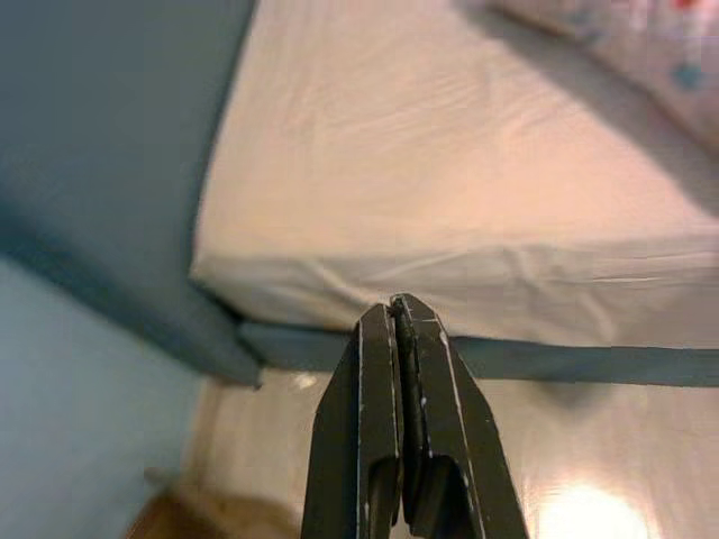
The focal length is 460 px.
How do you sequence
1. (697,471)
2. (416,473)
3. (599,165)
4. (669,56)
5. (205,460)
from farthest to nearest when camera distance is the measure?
(205,460)
(697,471)
(599,165)
(669,56)
(416,473)

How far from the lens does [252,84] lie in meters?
0.720

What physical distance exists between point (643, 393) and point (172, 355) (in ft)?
2.614

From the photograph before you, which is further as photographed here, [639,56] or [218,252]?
[218,252]

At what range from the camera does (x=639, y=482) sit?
27.90 inches

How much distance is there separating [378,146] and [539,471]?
0.575m

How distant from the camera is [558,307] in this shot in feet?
1.719

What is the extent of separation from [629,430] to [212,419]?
0.738 metres

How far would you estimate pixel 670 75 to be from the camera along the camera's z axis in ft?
1.477

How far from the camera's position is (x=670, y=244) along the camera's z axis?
0.461m

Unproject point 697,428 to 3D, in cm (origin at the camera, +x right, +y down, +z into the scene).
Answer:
(53.2, 25.7, 72.7)

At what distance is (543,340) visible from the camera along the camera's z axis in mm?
585

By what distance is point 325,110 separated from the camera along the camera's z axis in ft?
2.184

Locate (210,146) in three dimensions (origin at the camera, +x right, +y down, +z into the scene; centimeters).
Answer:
(-22.5, -17.8, 67.4)

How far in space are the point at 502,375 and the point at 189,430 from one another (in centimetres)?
57.0

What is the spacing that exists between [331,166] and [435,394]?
556 mm

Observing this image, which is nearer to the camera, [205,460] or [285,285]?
[285,285]

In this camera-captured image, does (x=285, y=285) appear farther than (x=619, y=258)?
Yes

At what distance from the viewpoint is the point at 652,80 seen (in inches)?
18.59

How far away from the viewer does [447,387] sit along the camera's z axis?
0.075 m

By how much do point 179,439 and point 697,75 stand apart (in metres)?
0.894

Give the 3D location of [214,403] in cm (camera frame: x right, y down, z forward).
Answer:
(-28.9, 26.4, 88.7)

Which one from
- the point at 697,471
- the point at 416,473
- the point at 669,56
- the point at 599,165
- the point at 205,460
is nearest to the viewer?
the point at 416,473
